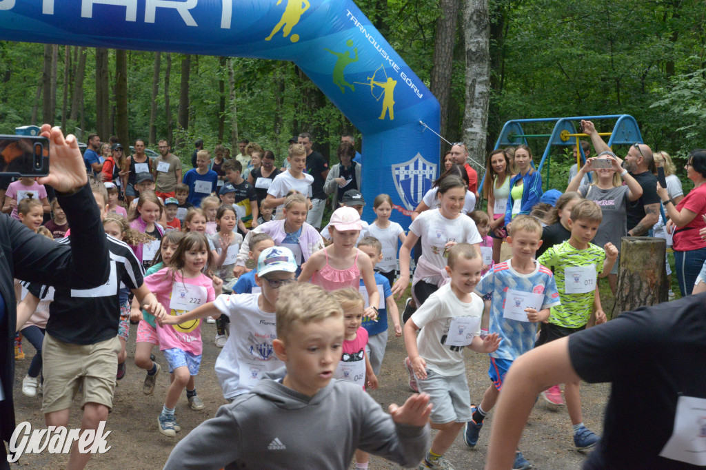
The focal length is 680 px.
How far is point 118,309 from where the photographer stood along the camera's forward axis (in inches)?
180

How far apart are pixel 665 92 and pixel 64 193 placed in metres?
10.7

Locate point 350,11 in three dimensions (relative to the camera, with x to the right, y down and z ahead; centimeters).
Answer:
(-4, -332, 1005)

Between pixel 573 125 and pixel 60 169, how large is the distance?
10.2m

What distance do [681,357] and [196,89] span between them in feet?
113

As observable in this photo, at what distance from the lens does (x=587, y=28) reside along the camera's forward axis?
1562cm

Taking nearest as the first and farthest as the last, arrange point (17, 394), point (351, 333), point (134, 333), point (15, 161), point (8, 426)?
point (15, 161) < point (8, 426) < point (351, 333) < point (17, 394) < point (134, 333)

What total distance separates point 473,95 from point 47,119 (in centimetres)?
2617

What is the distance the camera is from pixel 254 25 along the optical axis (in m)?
9.37

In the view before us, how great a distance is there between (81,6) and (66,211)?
7434mm

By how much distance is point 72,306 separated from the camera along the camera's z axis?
432 cm

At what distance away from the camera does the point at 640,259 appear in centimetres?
697

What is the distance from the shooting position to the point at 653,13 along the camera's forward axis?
52.2 feet

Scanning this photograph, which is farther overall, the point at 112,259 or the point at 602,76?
the point at 602,76

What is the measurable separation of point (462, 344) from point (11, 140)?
131 inches

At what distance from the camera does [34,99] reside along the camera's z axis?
149 feet

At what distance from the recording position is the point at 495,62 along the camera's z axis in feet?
60.2

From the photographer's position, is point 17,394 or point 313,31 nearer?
point 17,394

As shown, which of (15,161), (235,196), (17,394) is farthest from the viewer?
(235,196)

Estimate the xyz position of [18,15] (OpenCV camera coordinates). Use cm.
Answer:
(-416, -274, 844)

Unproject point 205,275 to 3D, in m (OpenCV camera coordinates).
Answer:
(-1.31, 0.36, 5.99)

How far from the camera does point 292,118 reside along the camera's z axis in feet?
59.1

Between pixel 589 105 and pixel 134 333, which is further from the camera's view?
pixel 589 105
